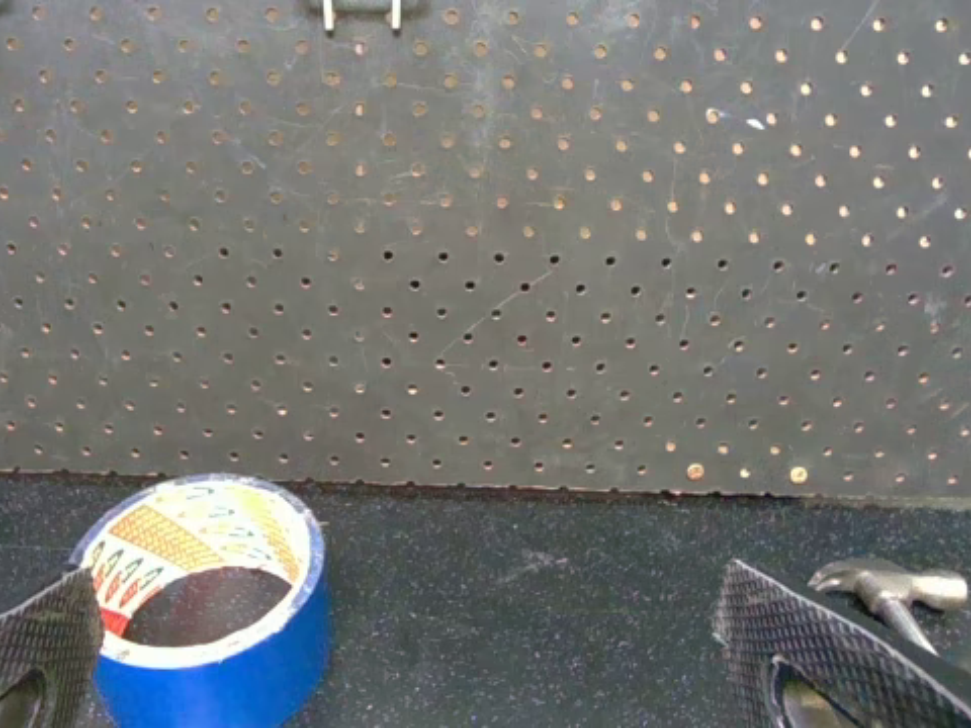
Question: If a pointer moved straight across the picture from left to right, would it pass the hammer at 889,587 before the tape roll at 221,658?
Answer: no

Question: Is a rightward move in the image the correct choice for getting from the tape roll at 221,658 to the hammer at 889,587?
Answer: yes

